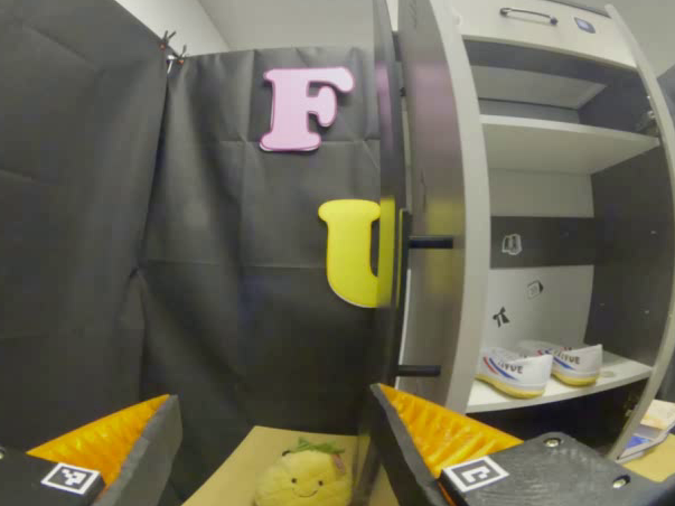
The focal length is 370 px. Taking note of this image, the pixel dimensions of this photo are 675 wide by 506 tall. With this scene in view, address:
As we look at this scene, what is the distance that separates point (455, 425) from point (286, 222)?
95.1 cm

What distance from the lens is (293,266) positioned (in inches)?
39.88

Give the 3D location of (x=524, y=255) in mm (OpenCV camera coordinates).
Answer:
(417, 17, 719)

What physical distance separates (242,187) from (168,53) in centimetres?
77.6

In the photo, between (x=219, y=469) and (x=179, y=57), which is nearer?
(x=219, y=469)

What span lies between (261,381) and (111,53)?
1.235 m

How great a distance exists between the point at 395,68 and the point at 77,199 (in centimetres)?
79.4

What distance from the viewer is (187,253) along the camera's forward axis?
3.241 ft

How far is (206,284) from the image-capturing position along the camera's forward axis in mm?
982

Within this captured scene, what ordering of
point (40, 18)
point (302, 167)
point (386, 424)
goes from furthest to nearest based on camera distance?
point (302, 167)
point (40, 18)
point (386, 424)

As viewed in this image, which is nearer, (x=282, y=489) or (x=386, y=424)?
(x=386, y=424)

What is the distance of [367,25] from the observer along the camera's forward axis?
1924mm

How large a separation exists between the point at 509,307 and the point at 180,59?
56.76 inches

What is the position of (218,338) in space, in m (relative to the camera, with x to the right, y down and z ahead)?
(-0.331, 0.288, 0.967)

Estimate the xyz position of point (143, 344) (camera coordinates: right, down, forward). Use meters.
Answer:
(-0.565, 0.330, 0.934)

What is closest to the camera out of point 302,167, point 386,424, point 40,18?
point 386,424

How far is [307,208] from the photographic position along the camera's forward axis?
1.037 meters

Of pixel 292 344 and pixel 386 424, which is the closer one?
pixel 386 424

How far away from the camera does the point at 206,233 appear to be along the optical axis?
1.003 metres

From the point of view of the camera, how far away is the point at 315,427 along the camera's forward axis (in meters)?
0.953

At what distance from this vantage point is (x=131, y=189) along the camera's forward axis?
35.91 inches

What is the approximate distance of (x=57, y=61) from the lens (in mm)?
573

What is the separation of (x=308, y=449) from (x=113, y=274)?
2.303 ft
